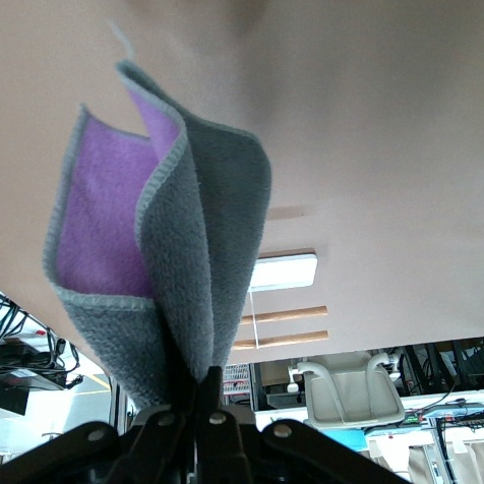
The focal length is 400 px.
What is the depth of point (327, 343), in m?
1.119
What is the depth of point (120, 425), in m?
1.083
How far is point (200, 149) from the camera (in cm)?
18.1
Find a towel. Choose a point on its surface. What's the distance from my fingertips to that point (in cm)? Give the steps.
Where the fingertips would meet: at (202, 384), depth ≈ 16.4 cm
Towel: at (157, 224), depth ≈ 13.5 cm
Ahead = object depth − fingertip depth = 13.5 − 16.4 = -2.9 cm
Right of the fingertips ≈ -1.4 cm
Down from the fingertips ≈ -6.6 cm
Total distance = √(ahead² + right² + down²) = √((-2.9)² + (-1.4)² + (-6.6)²) = 7.3 cm
